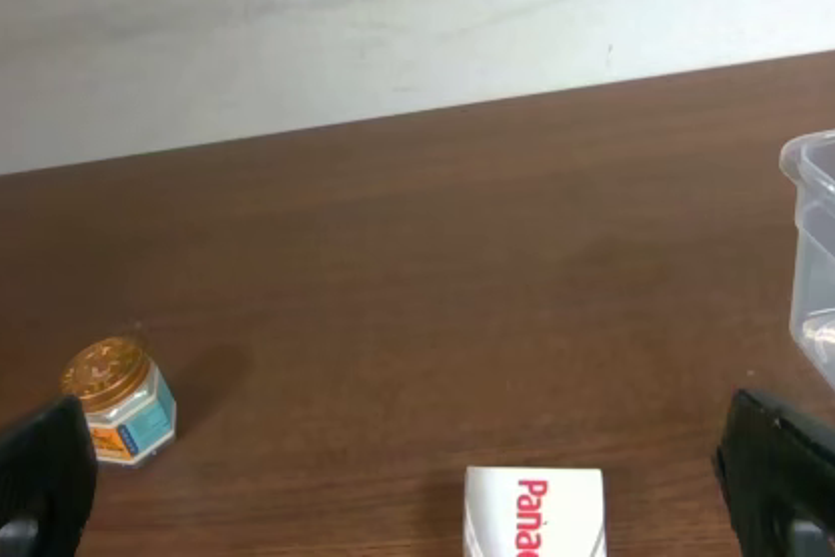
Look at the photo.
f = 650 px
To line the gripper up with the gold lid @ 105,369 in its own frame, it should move 14.0 centimetres left and 12.8 centimetres down.
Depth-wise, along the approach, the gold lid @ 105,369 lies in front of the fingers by 15.9 centimetres.
